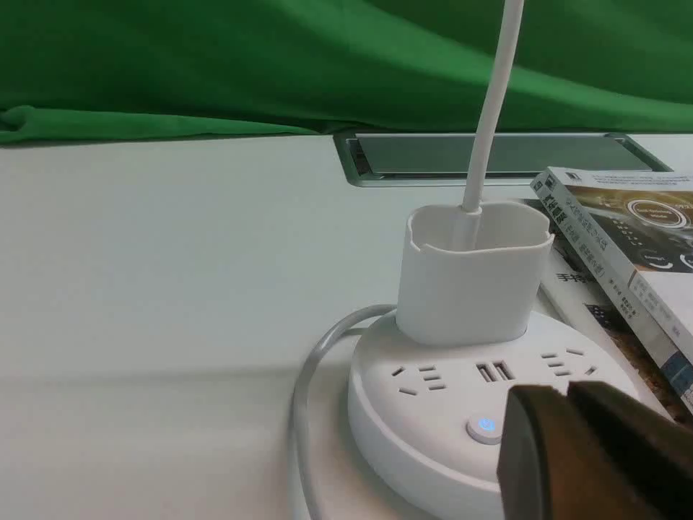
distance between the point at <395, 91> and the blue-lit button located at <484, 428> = 43.2 cm
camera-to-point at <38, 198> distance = 51.6 cm
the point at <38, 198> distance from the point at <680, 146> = 59.7 cm
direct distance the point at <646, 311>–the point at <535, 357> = 8.8 cm
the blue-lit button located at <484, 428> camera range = 27.8 cm
